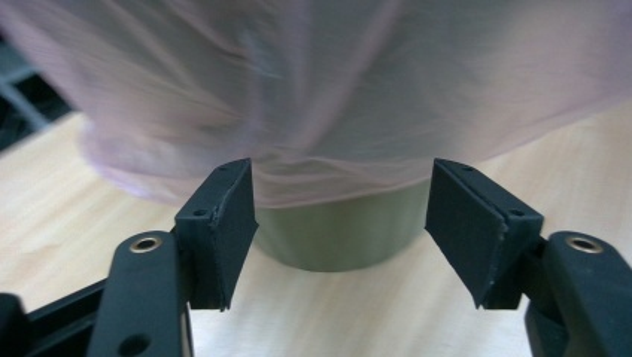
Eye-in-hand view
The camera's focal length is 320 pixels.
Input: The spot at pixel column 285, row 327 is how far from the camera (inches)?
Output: Close to 7.4 in.
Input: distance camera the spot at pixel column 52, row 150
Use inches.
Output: It's about 13.5 in away.
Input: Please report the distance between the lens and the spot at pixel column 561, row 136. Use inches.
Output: It's about 10.1 in away.
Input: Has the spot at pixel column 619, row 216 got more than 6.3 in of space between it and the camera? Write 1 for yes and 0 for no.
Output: 1
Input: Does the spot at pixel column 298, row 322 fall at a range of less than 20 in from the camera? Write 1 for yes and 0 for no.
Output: 1
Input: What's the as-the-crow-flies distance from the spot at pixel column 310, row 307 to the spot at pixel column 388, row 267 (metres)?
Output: Somewhere around 0.054 m.
